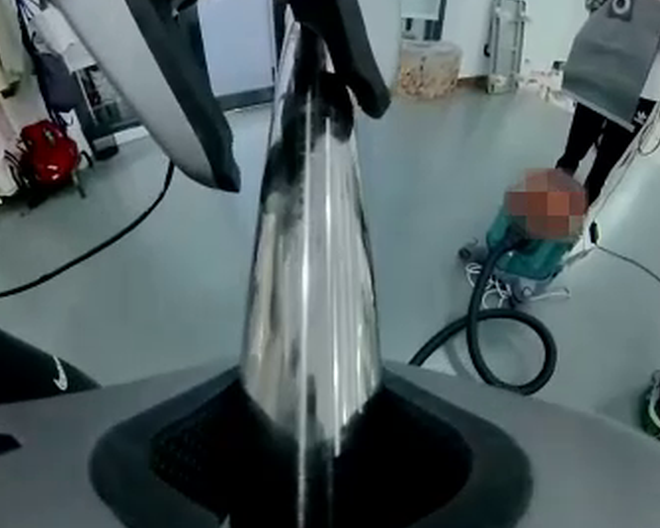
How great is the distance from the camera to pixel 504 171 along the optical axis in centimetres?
181.8

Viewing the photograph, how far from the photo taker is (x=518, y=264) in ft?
3.49

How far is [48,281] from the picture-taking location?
1.12 metres

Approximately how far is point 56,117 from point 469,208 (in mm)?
2505

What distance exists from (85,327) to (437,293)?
1425 mm

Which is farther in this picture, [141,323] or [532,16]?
[532,16]

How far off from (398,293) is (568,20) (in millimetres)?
5204

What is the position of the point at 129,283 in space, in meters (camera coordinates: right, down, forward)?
(-0.865, 0.109, 1.156)

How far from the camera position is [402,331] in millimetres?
1082

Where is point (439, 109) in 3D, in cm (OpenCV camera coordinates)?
(104.6, -140.9, 247.9)

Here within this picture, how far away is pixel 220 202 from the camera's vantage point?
1527 mm

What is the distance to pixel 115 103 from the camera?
6.086 feet

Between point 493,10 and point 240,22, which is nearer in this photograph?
point 240,22

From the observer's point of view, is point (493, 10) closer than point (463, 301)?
No

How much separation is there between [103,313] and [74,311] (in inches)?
6.40

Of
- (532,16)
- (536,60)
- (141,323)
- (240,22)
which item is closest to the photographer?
(141,323)

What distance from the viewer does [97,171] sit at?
1.74 metres

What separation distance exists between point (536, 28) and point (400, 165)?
3.44m

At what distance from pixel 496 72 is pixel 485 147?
175.7 centimetres

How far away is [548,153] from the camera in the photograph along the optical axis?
2.04m

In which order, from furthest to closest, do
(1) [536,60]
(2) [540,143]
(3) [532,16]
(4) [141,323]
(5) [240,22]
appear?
1. (1) [536,60]
2. (3) [532,16]
3. (2) [540,143]
4. (5) [240,22]
5. (4) [141,323]

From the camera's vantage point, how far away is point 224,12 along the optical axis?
1737mm

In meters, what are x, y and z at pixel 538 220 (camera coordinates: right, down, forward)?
(0.721, -0.129, 0.917)
